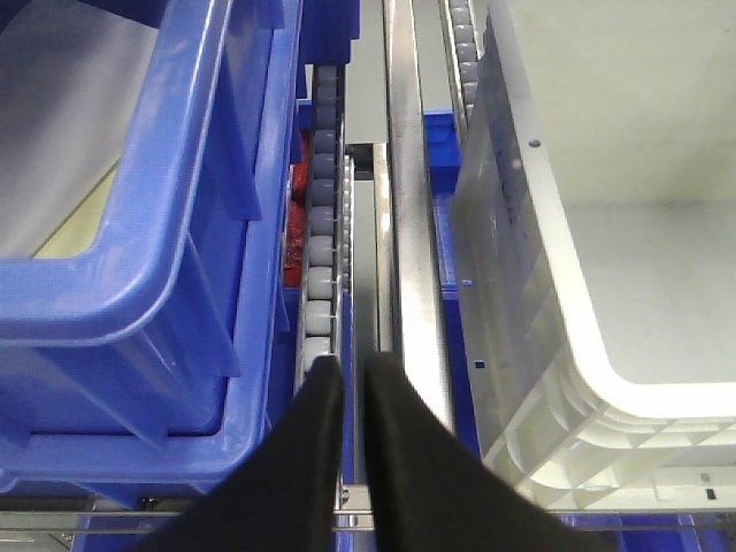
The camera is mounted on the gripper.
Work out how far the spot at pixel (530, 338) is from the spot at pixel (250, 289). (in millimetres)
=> It comes to 154 mm.
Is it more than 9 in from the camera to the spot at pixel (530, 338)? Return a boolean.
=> True
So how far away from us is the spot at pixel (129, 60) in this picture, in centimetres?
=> Around 40.5 cm.
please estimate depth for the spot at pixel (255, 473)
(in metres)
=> Close to 0.076 m.
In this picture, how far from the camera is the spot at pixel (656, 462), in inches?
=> It's about 11.5 in away.
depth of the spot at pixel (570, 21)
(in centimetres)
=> Somewhere near 38.5 cm.
